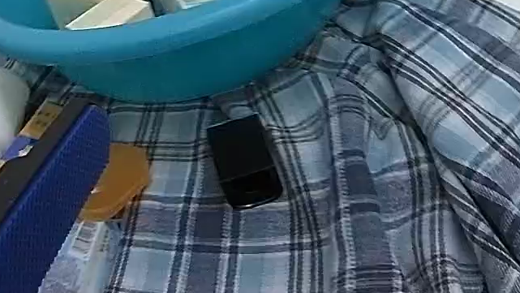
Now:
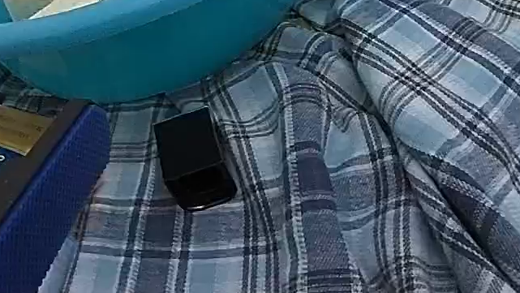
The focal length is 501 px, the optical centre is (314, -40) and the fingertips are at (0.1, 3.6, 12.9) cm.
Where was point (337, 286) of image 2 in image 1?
[381, 280]
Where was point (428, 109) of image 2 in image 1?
[462, 123]
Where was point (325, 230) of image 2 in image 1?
[371, 231]
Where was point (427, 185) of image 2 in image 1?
[460, 192]
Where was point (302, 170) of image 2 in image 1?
[349, 175]
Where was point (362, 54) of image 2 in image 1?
[401, 69]
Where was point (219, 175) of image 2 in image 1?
[269, 177]
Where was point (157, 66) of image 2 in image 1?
[205, 72]
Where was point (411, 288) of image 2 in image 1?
[446, 283]
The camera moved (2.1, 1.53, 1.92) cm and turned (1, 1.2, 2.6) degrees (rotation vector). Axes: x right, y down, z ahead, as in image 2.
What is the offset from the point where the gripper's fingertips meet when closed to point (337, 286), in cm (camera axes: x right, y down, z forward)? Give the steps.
Match in image 1: (381, 280)
Lens distortion: too large to triangulate
Estimated depth ≈ 14.9 cm
Right of the camera ≈ 0.8 cm
Down from the camera ≈ 11.4 cm
Offset = (right, down, depth) - fingertips = (0.8, 11.4, 14.9) - (0.1, 3.6, 12.9) = (0.7, 7.8, 2.0) cm
Between the fingers? no
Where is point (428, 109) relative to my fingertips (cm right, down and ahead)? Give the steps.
Match in image 1: (462, 123)
Lens distortion: too large to triangulate
Estimated depth ≈ 21.1 cm
Right of the camera ≈ 5.0 cm
Down from the camera ≈ 6.6 cm
Offset = (right, down, depth) - fingertips = (5.0, 6.6, 21.1) - (0.1, 3.6, 12.9) = (4.9, 3.0, 8.2) cm
Between the fingers? no
